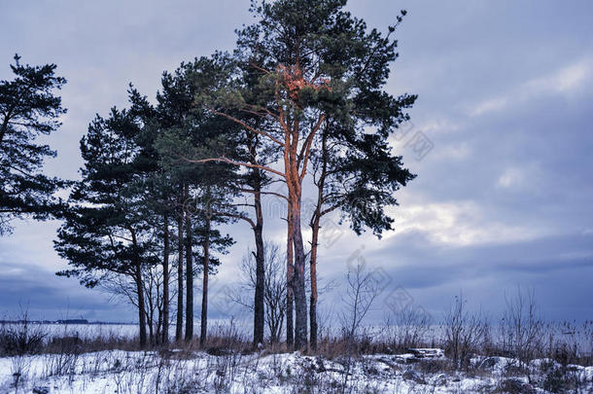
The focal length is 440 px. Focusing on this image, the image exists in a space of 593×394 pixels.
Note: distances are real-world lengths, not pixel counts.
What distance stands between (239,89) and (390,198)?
6915mm

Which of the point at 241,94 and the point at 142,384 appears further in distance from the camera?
the point at 241,94

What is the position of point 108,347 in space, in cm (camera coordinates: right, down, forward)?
(-655, 525, 1547)

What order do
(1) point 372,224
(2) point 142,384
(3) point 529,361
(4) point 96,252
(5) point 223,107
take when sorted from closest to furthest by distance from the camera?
(2) point 142,384
(3) point 529,361
(5) point 223,107
(1) point 372,224
(4) point 96,252

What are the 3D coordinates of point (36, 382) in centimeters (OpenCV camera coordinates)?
(-462, 330, 789)

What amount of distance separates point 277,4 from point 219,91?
3766 millimetres

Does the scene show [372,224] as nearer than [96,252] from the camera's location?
Yes

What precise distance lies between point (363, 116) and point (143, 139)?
10600 millimetres

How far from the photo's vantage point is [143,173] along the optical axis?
2241cm

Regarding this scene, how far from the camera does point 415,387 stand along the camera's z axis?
9211 mm

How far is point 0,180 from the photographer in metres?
19.2

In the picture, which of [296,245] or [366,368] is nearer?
[366,368]

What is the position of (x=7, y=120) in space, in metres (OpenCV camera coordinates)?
(-12.69, -3.37, 19.48)

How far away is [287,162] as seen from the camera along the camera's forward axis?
1592 centimetres

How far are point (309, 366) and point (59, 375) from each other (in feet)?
16.9

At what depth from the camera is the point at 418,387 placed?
919cm

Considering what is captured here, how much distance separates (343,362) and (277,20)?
11.2 m

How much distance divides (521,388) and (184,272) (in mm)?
16261

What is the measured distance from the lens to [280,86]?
14.8 meters

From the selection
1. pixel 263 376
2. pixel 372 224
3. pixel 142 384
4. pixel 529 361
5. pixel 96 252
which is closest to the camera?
pixel 142 384

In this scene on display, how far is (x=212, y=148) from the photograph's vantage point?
15.6m

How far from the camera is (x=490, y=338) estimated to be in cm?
1231

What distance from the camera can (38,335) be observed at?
12.2 metres
